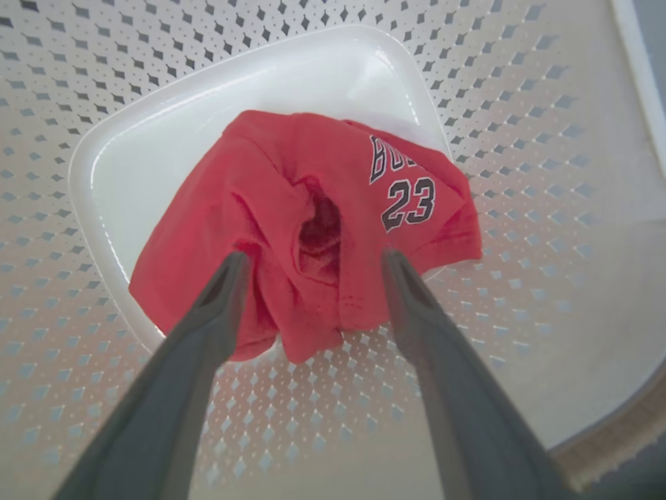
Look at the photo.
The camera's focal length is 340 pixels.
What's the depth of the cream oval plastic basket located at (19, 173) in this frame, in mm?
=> 175 millimeters
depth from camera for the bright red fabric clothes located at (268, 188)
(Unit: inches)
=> 5.7 inches
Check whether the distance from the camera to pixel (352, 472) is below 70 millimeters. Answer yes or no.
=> No
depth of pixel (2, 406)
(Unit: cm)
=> 13.6 centimeters
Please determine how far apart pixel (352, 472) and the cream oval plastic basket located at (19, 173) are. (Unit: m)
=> 0.224 meters
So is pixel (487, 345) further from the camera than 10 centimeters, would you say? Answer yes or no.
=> Yes
